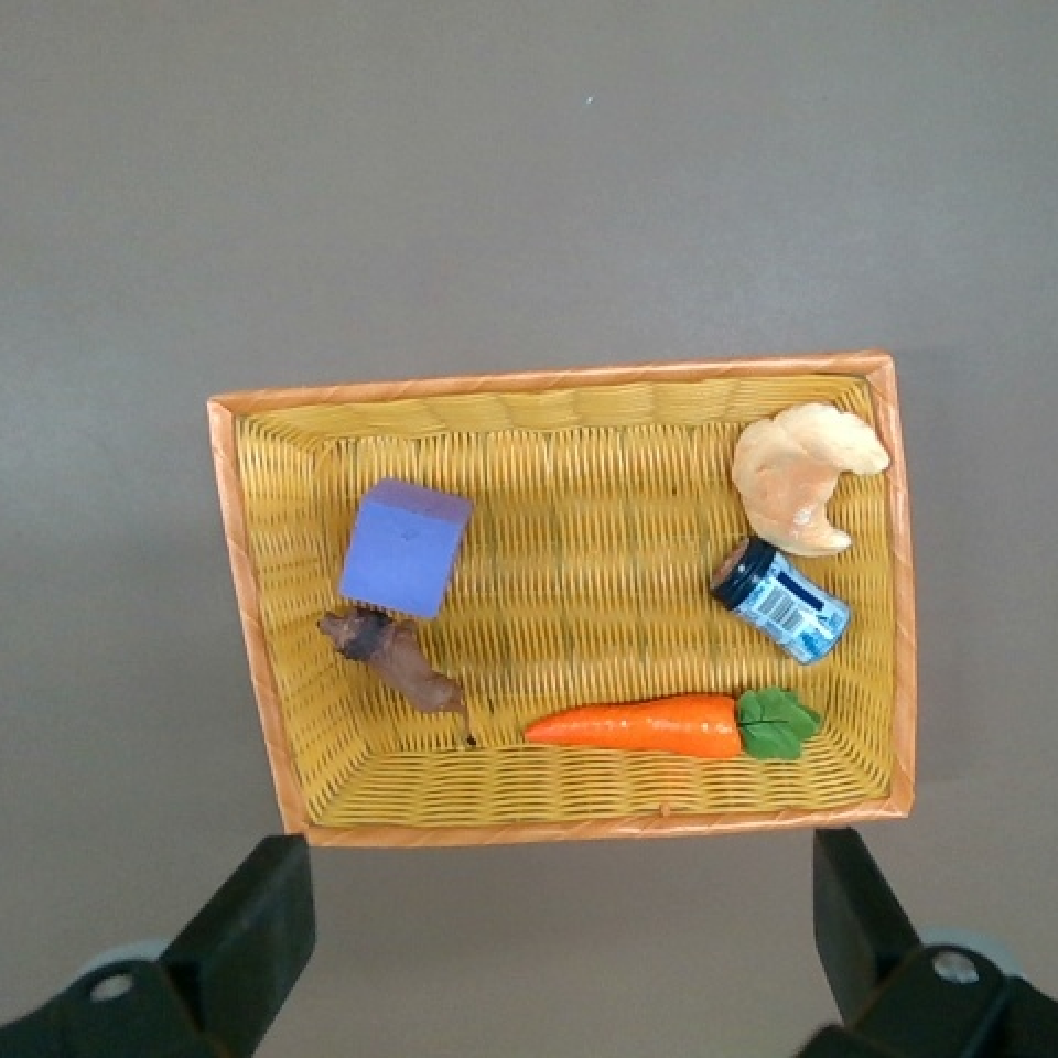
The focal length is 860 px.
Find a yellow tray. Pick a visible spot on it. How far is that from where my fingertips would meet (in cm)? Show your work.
Where the fingertips would meet: at (565, 843), depth ≈ 16.4 cm
Yellow tray: at (267, 664), depth ≈ 50.9 cm
Ahead = object depth - fingertip depth = 50.9 - 16.4 = 34.5 cm
Right of the fingertips ≈ -20.1 cm
Down from the fingertips ≈ 1.9 cm
Straight-line distance = √(ahead² + right² + down²) = √(34.5² + (-20.1)² + 1.9²) = 40.0 cm
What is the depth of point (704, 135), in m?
0.523
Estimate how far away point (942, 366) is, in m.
0.542
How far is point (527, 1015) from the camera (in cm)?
62.3
